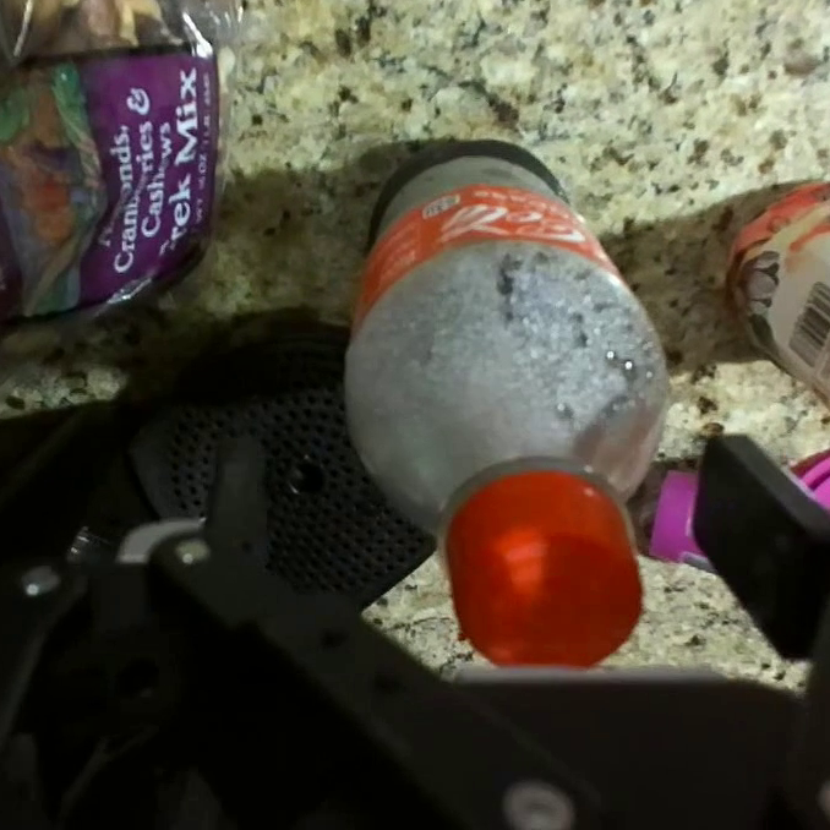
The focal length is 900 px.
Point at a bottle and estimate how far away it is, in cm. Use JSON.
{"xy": [503, 378], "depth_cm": 16.5}
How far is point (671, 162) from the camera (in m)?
0.320
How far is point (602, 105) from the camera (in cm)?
31.4
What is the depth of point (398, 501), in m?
0.185
